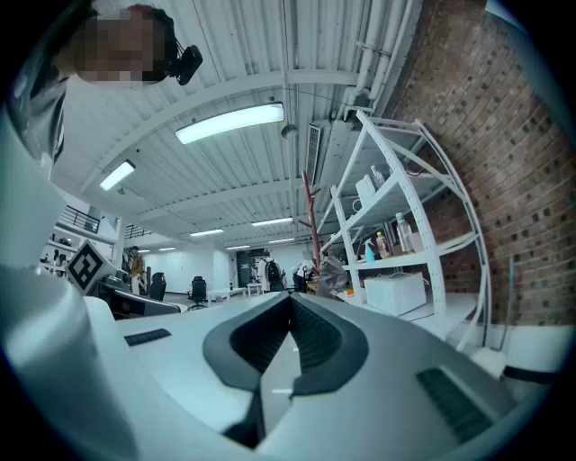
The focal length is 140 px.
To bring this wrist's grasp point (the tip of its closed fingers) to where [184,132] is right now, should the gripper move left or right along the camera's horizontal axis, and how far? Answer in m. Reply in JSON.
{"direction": "left", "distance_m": 1.132}

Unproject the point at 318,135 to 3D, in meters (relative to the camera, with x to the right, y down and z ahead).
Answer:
(0.376, -1.172, 1.535)

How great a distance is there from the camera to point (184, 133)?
1102 millimetres

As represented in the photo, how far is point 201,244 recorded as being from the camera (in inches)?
192.13

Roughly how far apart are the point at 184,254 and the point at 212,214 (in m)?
2.66

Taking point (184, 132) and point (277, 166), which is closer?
point (184, 132)

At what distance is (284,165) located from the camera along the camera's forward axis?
2.38 m

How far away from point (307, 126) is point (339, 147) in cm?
55.0

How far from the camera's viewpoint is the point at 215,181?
8.236 feet

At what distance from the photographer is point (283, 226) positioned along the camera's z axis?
4.99 metres

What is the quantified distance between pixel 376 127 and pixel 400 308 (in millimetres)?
1186

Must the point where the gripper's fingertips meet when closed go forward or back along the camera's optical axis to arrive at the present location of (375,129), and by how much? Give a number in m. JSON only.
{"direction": "forward", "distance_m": 0.525}

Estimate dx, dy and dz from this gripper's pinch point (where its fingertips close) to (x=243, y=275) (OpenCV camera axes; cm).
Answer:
(-173.3, 180.4, 478.4)

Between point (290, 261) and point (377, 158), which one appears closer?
point (377, 158)

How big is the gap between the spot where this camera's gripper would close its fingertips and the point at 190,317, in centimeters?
7.0

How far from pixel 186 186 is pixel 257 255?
348.0 cm

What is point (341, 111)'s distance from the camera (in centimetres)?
126.1

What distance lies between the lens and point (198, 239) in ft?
15.60

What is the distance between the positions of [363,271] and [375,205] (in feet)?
4.58

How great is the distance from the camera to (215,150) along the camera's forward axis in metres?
1.84

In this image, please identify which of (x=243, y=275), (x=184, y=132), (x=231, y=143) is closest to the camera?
(x=184, y=132)

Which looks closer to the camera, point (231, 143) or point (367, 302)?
point (367, 302)

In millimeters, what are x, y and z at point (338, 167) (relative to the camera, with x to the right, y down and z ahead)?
(846, -995, 2121)

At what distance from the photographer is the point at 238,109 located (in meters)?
1.03

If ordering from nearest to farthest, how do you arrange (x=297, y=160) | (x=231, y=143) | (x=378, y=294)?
1. (x=378, y=294)
2. (x=231, y=143)
3. (x=297, y=160)

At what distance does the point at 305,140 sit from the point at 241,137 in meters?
0.97

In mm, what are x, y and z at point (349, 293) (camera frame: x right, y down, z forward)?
(805, 882, 1609)
